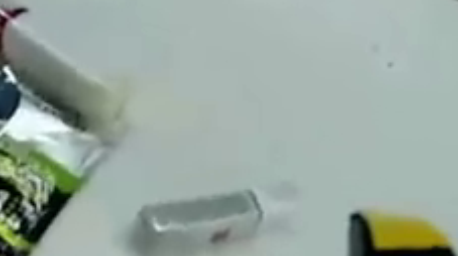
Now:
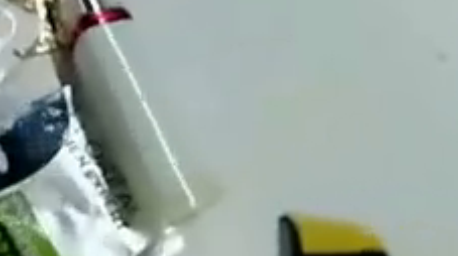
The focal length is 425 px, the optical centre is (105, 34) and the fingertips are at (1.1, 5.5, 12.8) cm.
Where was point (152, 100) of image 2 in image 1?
[63, 50]
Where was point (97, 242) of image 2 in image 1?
[72, 145]
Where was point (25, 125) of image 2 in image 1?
out of view
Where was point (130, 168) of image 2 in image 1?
[70, 92]
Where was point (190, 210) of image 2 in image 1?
[118, 105]
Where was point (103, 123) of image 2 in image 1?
[39, 77]
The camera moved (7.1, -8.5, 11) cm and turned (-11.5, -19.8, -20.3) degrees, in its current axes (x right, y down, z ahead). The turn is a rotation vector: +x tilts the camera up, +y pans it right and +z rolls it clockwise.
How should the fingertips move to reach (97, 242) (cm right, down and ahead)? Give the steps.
In image 1: (72, 145)
Lens distortion: too large to triangulate
Depth by eye ≈ 20.6 cm
Right of the camera ≈ -0.4 cm
Down from the camera ≈ 11.1 cm
From the fingertips = (right, down, depth) - fingertips = (-0.4, 11.1, 20.6) - (1.1, 5.5, 12.8) = (-1.5, 5.6, 7.8) cm
Between the fingers? no
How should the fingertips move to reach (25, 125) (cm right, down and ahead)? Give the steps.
In image 1: out of view, so can't triangulate
Depth by eye ≈ 23.9 cm
Right of the camera ≈ -4.6 cm
Down from the camera ≈ 5.3 cm
From the fingertips = (right, down, depth) - fingertips = (-4.6, 5.3, 23.9) - (1.1, 5.5, 12.8) = (-5.7, -0.2, 11.1) cm
Between the fingers? no
